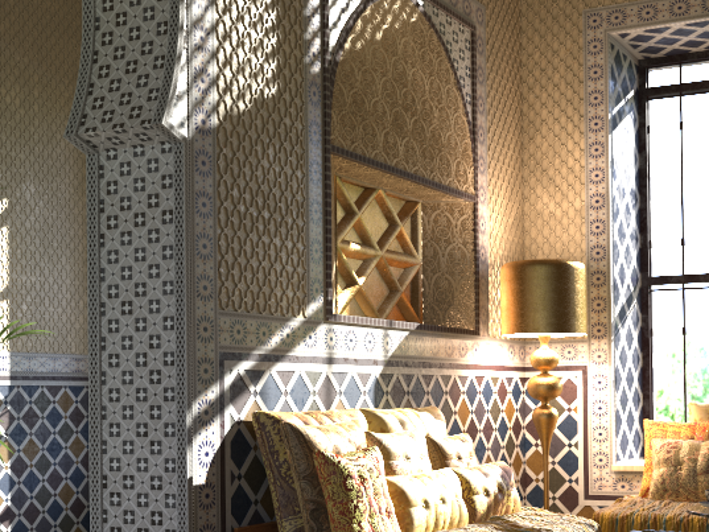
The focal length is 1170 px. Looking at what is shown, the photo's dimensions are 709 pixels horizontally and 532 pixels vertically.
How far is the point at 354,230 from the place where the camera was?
890 cm

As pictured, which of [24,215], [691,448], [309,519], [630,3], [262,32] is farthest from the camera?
[24,215]

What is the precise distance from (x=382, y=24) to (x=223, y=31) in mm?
2002

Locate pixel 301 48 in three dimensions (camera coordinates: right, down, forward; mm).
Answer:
(-331, -1403, 7853)

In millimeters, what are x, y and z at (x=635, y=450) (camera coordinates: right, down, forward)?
(2694, 1763, 10934)

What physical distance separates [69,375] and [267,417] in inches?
254

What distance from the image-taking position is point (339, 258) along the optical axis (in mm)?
8608

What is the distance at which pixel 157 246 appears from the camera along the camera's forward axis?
6.73 meters

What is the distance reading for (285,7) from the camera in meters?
7.72

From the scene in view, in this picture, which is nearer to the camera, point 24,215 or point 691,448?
point 691,448

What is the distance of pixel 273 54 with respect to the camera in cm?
758

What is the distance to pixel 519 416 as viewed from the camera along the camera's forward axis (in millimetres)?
10678

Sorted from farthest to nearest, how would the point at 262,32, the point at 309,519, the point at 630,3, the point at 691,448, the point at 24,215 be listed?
the point at 24,215 → the point at 630,3 → the point at 691,448 → the point at 262,32 → the point at 309,519

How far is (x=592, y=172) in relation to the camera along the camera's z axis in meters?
10.7

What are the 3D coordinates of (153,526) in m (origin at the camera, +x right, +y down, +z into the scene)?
(-1.13, 1.46, 6.58)

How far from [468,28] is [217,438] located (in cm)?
488

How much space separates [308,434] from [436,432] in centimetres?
191

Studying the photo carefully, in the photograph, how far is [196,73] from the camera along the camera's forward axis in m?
6.87

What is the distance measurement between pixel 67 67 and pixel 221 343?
733cm

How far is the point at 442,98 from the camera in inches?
380

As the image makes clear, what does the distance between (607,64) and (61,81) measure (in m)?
5.99

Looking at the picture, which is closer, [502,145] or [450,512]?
[450,512]

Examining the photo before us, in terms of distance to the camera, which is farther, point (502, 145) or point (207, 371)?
point (502, 145)
